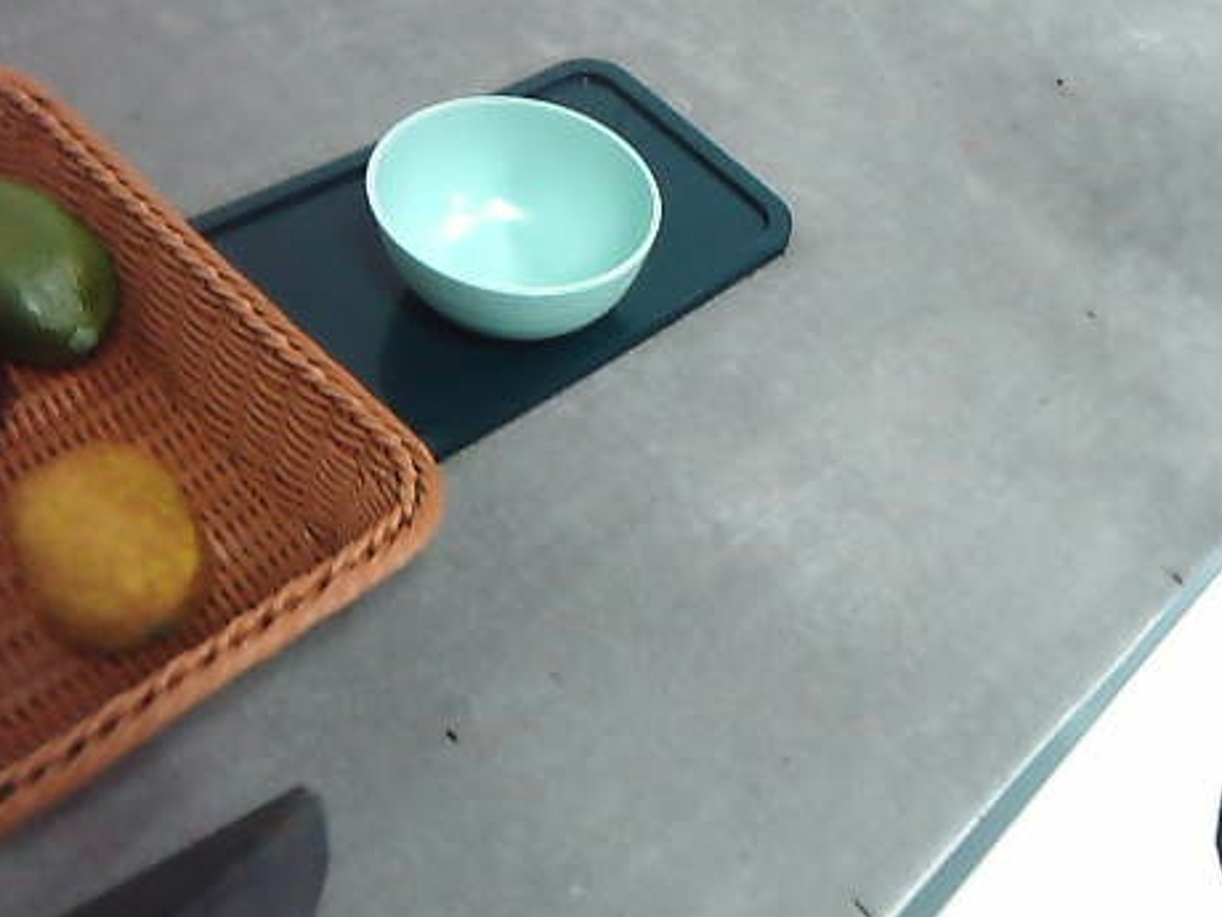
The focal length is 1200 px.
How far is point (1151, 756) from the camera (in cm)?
49.0
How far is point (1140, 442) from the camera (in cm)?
59.0
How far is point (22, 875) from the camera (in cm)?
37.7
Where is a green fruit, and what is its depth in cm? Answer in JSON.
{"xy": [22, 267], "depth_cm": 43.5}
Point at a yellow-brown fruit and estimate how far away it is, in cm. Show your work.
Pixel: (107, 543)
Edge pixels: (67, 456), (151, 642)
Apparent size = √((151 - 67)² + (642 - 456)²) = 204 px
Physical size ≈ 6.7 cm
Depth = focal length · physical size / apparent size = 1200 · 6.7 / 204 = 39.4 cm
